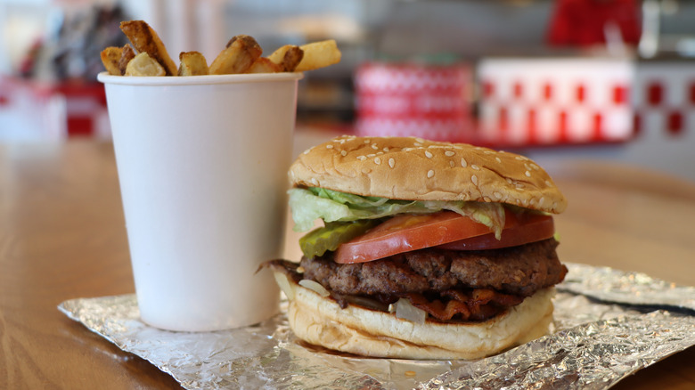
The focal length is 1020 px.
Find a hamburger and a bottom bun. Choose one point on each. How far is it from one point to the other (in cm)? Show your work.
Hamburger: at (421, 248), depth ≈ 42.4 cm
Bottom bun: at (410, 334), depth ≈ 41.6 cm
Difference across the image ≈ 3.5 cm
Depth difference = 42.4 − 41.6 = 0.8 cm
Total distance = √(difference across the image² + depth difference²) = √(3.5² + 0.8²) = 3.6 cm
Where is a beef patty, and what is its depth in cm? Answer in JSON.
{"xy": [444, 271], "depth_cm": 42.3}
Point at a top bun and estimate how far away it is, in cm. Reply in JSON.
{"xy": [425, 173], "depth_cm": 40.7}
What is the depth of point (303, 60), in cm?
44.4
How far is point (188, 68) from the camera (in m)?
0.415
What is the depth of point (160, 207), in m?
0.430
